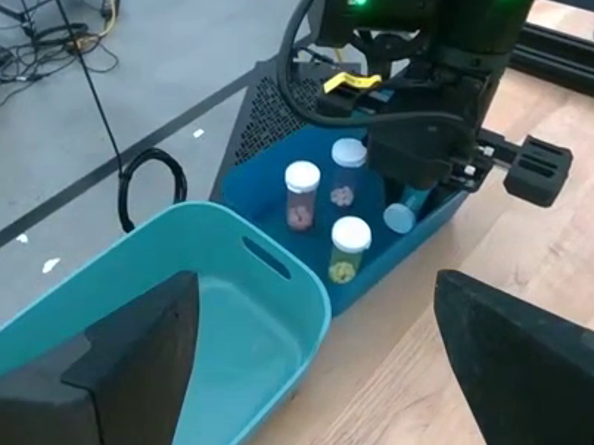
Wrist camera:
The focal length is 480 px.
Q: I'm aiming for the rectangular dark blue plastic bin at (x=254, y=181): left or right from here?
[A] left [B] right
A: [A] left
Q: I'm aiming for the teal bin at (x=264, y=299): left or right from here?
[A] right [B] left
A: [B] left
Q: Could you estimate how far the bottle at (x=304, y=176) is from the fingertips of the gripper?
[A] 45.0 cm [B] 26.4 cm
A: [B] 26.4 cm
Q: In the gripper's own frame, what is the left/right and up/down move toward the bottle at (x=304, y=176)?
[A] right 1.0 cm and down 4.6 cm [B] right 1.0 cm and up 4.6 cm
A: [A] right 1.0 cm and down 4.6 cm
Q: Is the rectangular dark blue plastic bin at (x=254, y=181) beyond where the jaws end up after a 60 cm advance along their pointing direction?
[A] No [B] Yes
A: [A] No
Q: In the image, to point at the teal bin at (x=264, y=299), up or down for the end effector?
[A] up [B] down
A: [B] down
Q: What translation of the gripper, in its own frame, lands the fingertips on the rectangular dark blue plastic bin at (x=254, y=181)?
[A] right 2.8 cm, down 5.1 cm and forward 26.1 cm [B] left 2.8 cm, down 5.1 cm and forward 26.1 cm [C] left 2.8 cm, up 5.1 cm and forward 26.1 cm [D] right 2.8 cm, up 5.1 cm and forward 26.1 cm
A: [B] left 2.8 cm, down 5.1 cm and forward 26.1 cm
